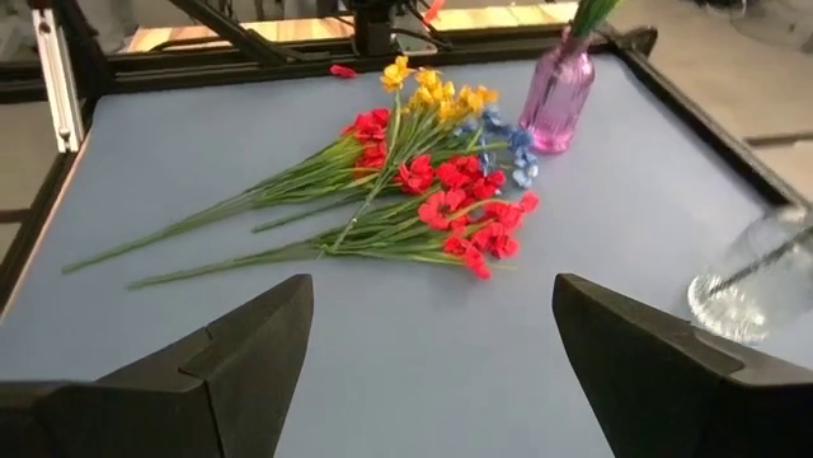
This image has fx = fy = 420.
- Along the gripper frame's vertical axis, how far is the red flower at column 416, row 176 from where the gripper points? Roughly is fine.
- 4 centimetres down.
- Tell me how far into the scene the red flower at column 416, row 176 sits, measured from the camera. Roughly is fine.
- 39 centimetres.
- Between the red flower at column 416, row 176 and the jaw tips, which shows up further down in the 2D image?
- The jaw tips.
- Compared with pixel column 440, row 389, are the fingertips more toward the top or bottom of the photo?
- Top.
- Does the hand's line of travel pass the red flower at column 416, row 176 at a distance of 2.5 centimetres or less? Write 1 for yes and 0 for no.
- 0
